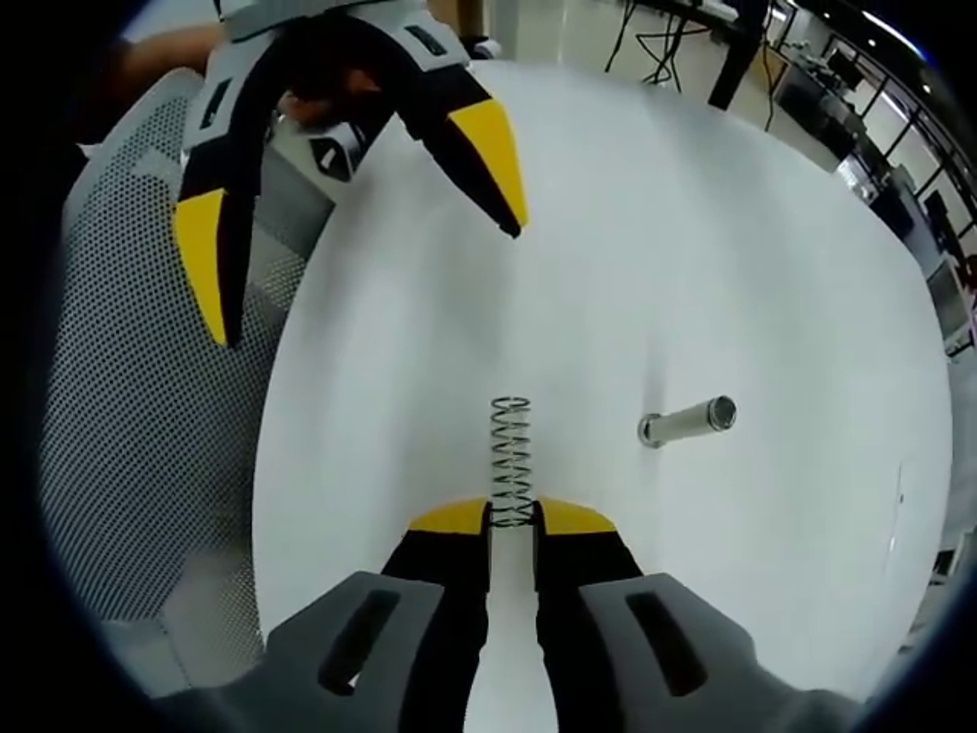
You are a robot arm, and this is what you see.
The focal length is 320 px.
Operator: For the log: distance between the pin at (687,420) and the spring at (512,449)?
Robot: 0.075 m
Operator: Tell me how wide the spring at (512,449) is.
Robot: 0.017 m
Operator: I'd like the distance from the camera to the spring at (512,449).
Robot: 0.140 m
